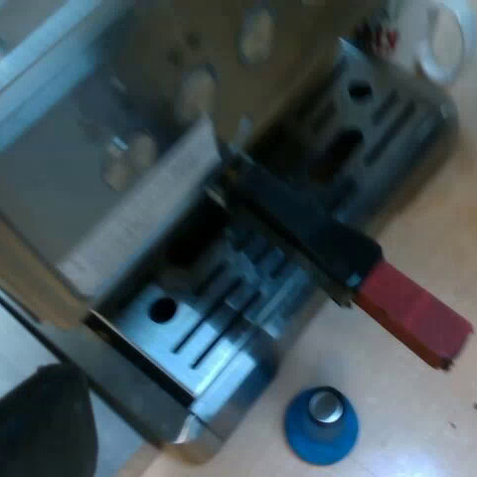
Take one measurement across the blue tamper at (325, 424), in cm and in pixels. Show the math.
Actual span ~ 4.9 cm
Edges: (286, 437), (356, 415)
Apparent span = sqrt((356 - 286)**2 + (437 - 415)**2) = 73 px
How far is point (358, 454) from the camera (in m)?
0.409
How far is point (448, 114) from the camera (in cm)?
45.3
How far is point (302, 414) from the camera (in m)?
0.404
